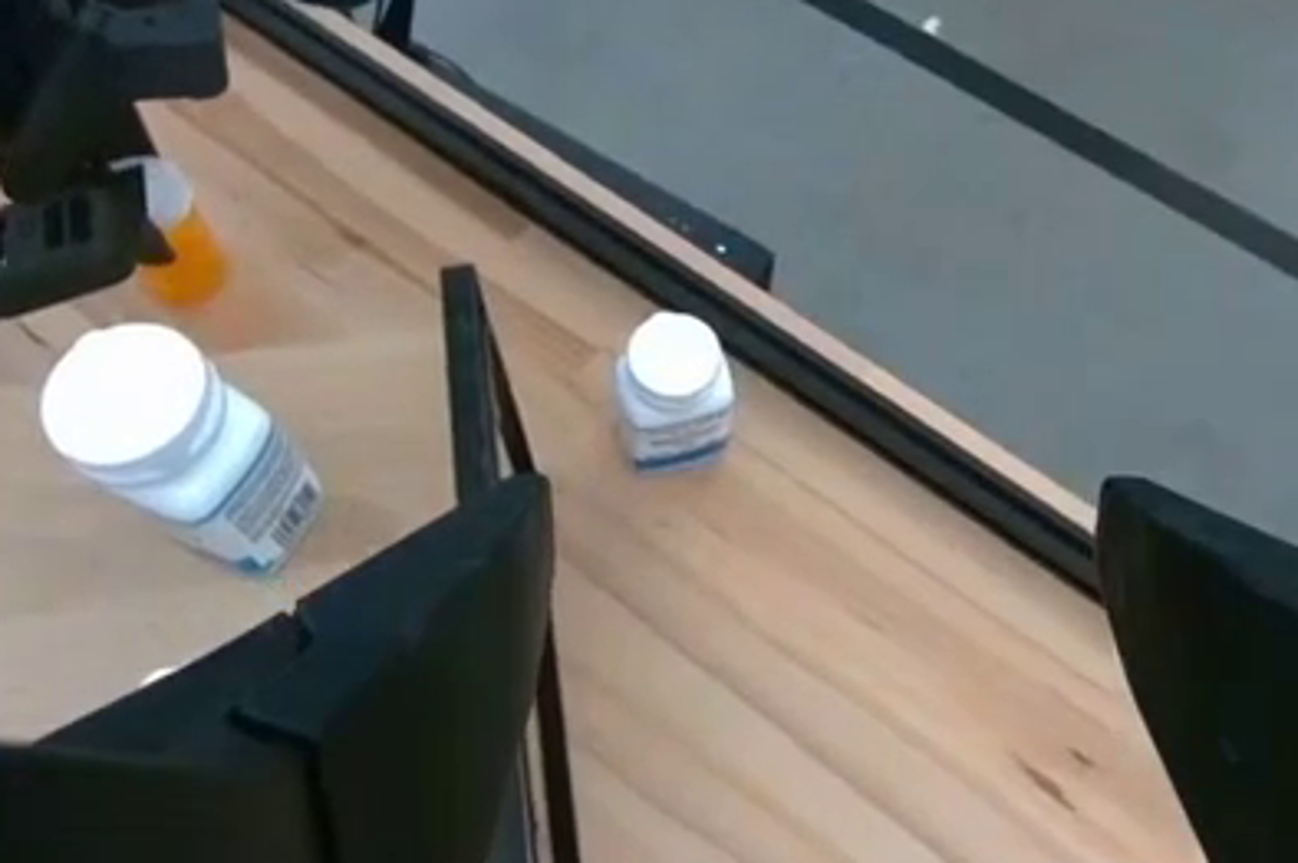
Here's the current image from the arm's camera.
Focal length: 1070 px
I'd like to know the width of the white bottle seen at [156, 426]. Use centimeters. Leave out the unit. 3.7
